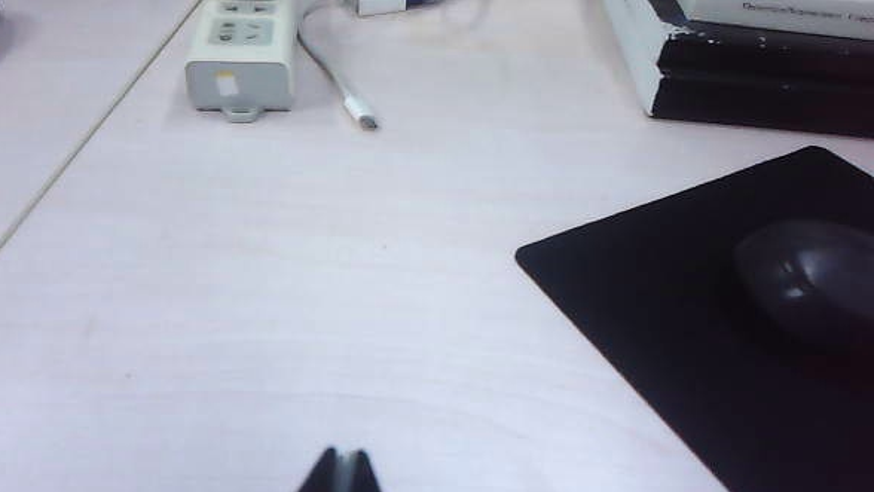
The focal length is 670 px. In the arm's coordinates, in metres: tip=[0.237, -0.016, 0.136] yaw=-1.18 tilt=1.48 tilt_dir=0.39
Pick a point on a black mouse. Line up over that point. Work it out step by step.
Black mouse: pixel (806, 271)
Spot straight below the gripper: below the picture
Gap right in the picture ~ 0.161 m
Gap up in the picture ~ 0.140 m
Picture right, in the arm's axes = (cos(yaw), sin(yaw)) = (cos(-1.18), sin(-1.18)) = (0.381, -0.925)
Picture up, in the arm's axes = (-sin(yaw), cos(yaw)) = (0.925, 0.381)
Move = gap right * picture right + gap up * picture up = 0.161 * (0.381, -0.925) + 0.140 * (0.925, 0.381) = (0.191, -0.096) m
New position = tip + move = (0.237, -0.016) + (0.191, -0.096) = (0.428, -0.112) m
Length of the move = sqrt(0.191**2 + (-0.096)**2) = 0.214 m
Lined up before moving (within 0.02 m)? 0.214 >= 0.02, so no
